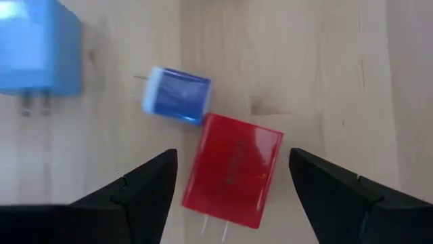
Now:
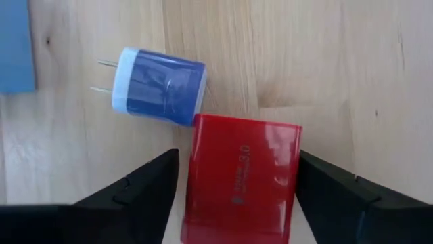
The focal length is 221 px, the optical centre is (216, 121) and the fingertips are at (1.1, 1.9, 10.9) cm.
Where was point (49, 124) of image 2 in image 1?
[89, 119]
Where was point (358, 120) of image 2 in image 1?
[329, 128]
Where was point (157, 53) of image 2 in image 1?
[177, 71]
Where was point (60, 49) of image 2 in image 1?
[102, 63]
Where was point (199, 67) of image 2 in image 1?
[206, 82]
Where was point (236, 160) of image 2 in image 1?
[232, 152]
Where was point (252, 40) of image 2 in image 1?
[248, 60]
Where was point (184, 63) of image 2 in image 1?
[196, 78]
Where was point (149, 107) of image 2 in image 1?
[169, 110]
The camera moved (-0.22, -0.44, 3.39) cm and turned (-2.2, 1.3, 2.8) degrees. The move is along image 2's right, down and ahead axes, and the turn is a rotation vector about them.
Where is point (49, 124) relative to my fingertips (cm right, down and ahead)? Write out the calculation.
Same point in image 1: (89, 119)
Lens distortion: small
With the camera's turn undone = (89, 119) rotated by (2.2, -1.3, -2.8) degrees = (82, 117)
Parallax in x = 82 - 49 = 33 px
Pixels from centre = 82 - 216 = -134 px
Depth = (focal length * move right - pixels from centre * move ahead) / parallax = (221 * (-0.22) - (-134) * 3.39) / 33 = (-48.62 - (-454.26)) / 33 = 405.64 / 33 = 12.3 cm
Right of the camera = (x - centre x) * depth / focal length = (49 - 216) * 12.3 / 221 = -9.3 cm
Down from the camera = (y - centre y) * depth / focal length = (124 - 121) * 12.3 / 221 = 0.2 cm
Offset = (right, down, depth) - fingertips = (-9.3, 0.2, 12.3) - (1.1, 1.9, 10.9) = (-10.4, -1.7, 1.4) cm
Between the fingers? no
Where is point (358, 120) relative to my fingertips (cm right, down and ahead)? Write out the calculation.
Same point in image 1: (329, 128)
Lens distortion: small
With the camera's turn undone = (329, 128) rotated by (2.2, -1.3, -2.8) degrees = (323, 114)
Parallax in x = 323 - 358 = -35 px
Pixels from centre = 323 - 216 = 107 px
Depth = (focal length * move right - pixels from centre * move ahead) / parallax = (221 * (-0.22) - 107 * 3.39) / (-35) = (-48.62 - 362.73) / (-35) = -411.35 / (-35) = 11.8 cm
Right of the camera = (x - centre x) * depth / focal length = (358 - 216) * 11.8 / 221 = 7.6 cm
Down from the camera = (y - centre y) * depth / focal length = (120 - 121) * 11.8 / 221 = -0.1 cm
Offset = (right, down, depth) - fingertips = (7.6, -0.1, 11.8) - (1.1, 1.9, 10.9) = (6.5, -2.0, 0.9) cm
Between the fingers? no
